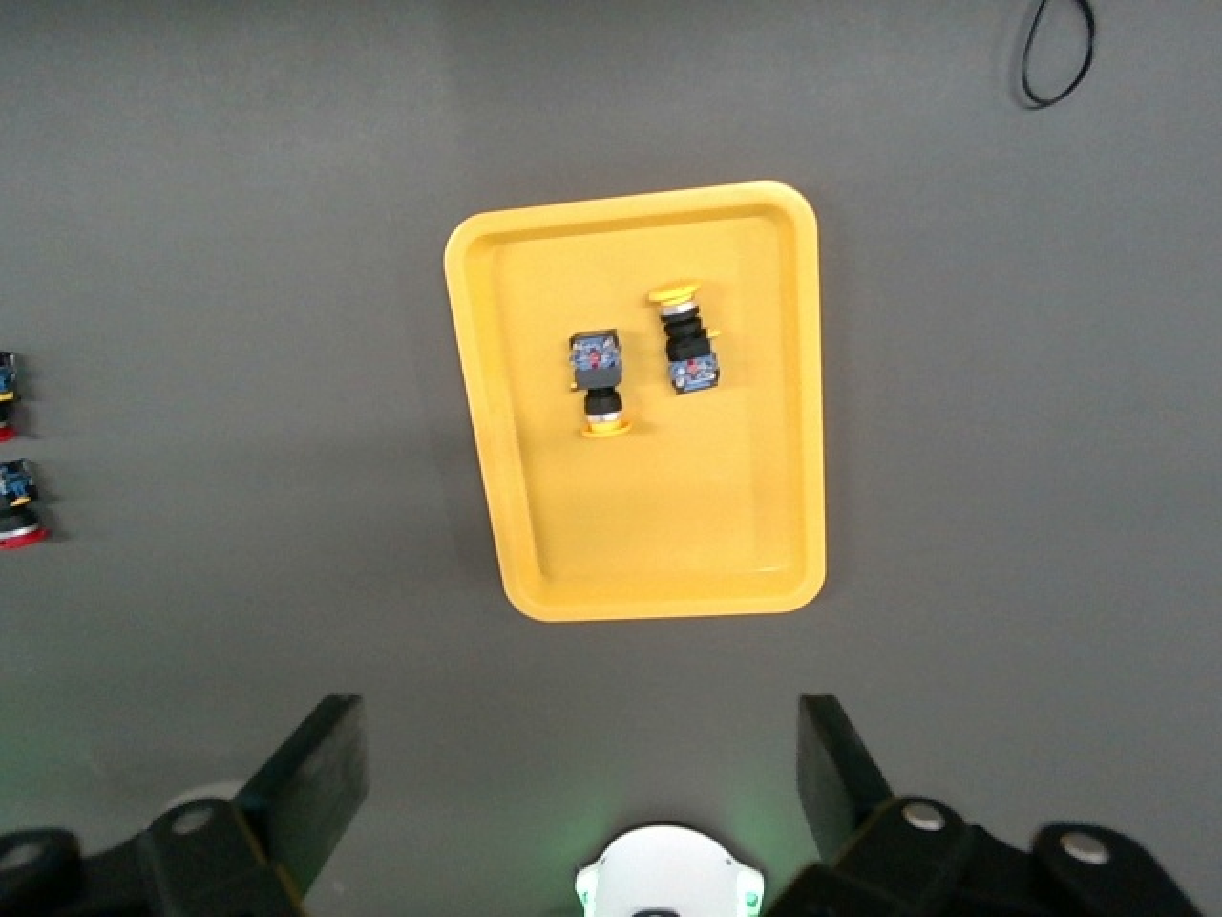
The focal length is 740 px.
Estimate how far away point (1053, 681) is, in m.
0.632
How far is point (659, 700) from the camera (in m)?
0.684
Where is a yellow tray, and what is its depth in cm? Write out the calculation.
Position in the image: (680, 516)
Edge pixels: (628, 196), (650, 616)
Apparent span = sqrt((650 - 628)**2 + (616 - 196)**2) = 421 px
True span ~ 33.5 cm
Depth = focal length * true span / apparent span = 740 * 33.5 / 421 = 58.9 cm
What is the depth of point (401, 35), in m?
0.517
